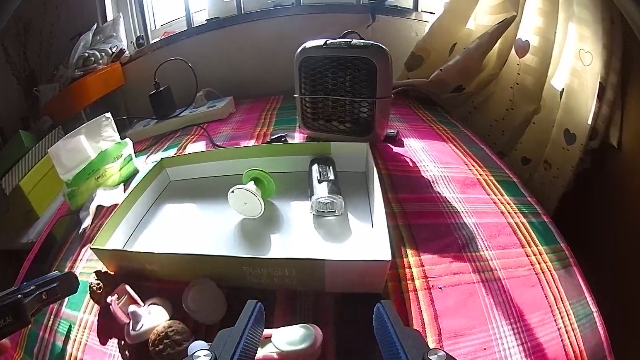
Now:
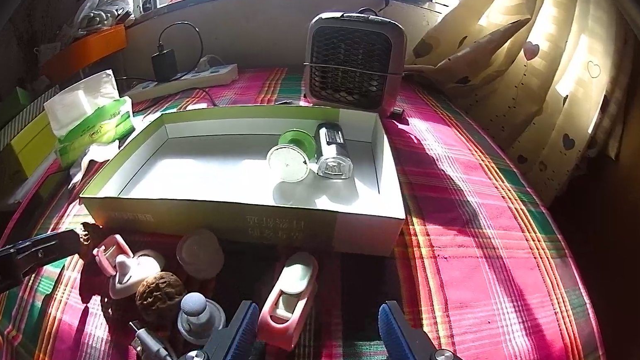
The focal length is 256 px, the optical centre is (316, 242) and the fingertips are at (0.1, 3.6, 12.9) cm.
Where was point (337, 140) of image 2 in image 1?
[328, 176]
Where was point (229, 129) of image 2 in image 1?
[226, 170]
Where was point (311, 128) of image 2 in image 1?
[304, 164]
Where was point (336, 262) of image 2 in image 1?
[329, 301]
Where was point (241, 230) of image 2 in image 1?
[240, 277]
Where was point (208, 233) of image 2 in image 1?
[209, 282]
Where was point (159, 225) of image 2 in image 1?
[165, 273]
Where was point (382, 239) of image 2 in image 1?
[372, 277]
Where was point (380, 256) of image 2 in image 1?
[372, 293]
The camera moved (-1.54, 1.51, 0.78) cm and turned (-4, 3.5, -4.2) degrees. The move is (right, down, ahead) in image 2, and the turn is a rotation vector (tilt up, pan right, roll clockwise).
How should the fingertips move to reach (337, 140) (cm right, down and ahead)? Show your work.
Same point in image 1: (328, 176)
Lens distortion: small
With the camera's turn undone = (328, 176) rotated by (4, -3.5, 4.2) degrees = (318, 157)
Disparity in x = 318 - 337 = -19 px
Pixels from centre = 318 - 316 = 2 px
Depth = (focal length · move right - pixels from centre · move ahead) / disparity = (256 · (-1.54) - 2 · 0.78) / (-19) = (-394.24 - 1.56) / (-19) = -395.8 / (-19) = 20.8 cm
Right of the camera ≈ 1.8 cm
Down from the camera ≈ -8.8 cm
Offset = (right, down, depth) - fingertips = (1.8, -8.8, 20.8) - (0.1, 3.6, 12.9) = (1.7, -12.4, 7.9) cm
Would closing now pinch that exact spot? no
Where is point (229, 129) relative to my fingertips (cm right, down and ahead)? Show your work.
Same point in image 1: (226, 170)
Lens distortion: too large to triangulate
Depth ≈ 24.1 cm
Right of the camera ≈ -9.2 cm
Down from the camera ≈ -12.0 cm
Offset = (right, down, depth) - fingertips = (-9.2, -12.0, 24.1) - (0.1, 3.6, 12.9) = (-9.3, -15.6, 11.2) cm
Would closing now pinch that exact spot? no
